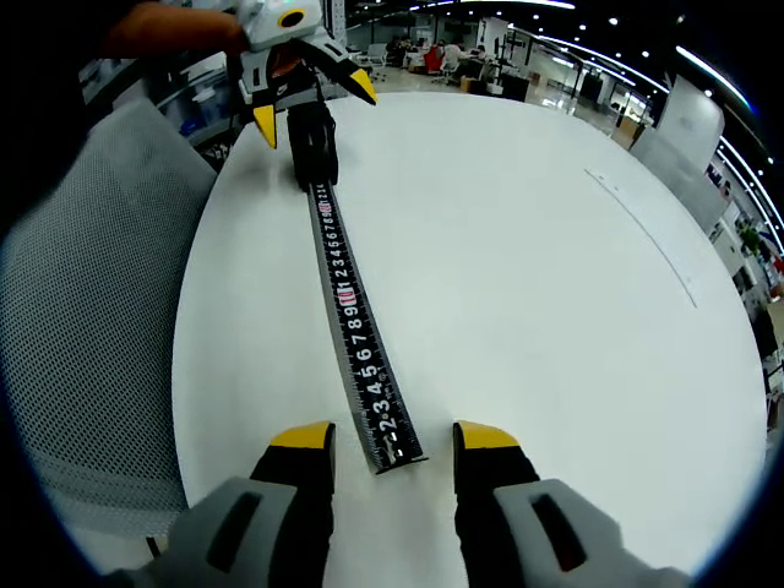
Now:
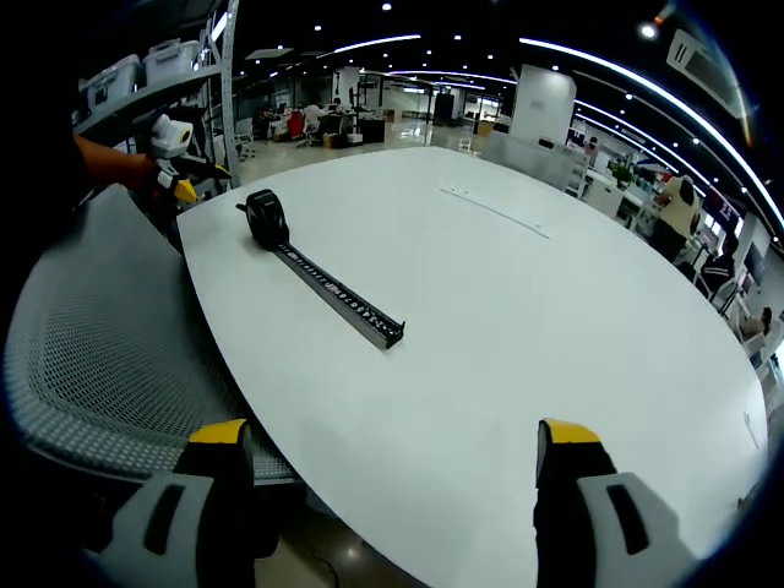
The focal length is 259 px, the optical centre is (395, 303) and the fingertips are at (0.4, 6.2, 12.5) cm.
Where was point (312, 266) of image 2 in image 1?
[337, 225]
